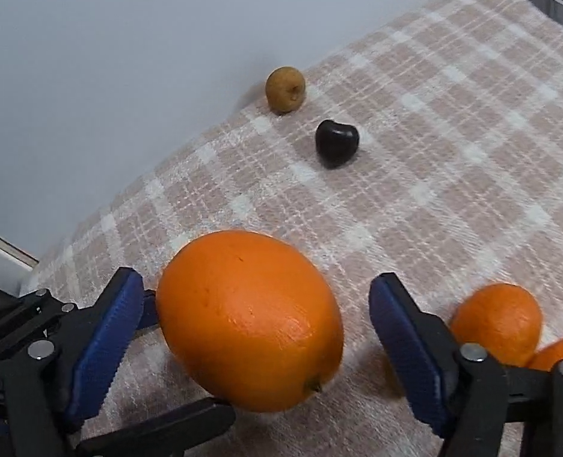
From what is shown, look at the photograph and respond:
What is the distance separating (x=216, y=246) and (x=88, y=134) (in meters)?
0.133

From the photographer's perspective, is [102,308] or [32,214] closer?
[102,308]

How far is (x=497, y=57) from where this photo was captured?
0.197 m

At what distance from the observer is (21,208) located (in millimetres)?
209

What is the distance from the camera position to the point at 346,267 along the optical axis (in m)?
0.170

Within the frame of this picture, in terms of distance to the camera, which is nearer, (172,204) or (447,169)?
(447,169)

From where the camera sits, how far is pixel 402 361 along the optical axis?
9.2 centimetres

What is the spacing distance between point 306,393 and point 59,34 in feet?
0.647

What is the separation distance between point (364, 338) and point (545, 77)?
0.643 ft

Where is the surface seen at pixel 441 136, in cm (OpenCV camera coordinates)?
(8.9, -4.8, 18.6)

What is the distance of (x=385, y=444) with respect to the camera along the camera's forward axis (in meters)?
0.129

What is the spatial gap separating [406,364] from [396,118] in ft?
0.497

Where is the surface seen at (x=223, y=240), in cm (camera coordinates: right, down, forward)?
(-2.1, 0.5, 13.1)

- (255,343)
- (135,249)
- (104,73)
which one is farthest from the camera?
(135,249)

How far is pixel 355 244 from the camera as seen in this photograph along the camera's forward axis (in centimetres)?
17.4

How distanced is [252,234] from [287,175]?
73 mm

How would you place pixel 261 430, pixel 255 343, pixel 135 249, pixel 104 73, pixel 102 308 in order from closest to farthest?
pixel 102 308, pixel 255 343, pixel 261 430, pixel 104 73, pixel 135 249

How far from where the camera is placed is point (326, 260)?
0.569 ft

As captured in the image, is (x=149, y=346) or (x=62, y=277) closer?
(x=149, y=346)

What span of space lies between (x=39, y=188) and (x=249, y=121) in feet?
0.487

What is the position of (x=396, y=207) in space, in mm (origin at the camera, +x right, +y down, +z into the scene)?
(57, -9, 177)

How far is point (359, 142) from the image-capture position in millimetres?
200

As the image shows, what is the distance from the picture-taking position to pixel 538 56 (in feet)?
0.612
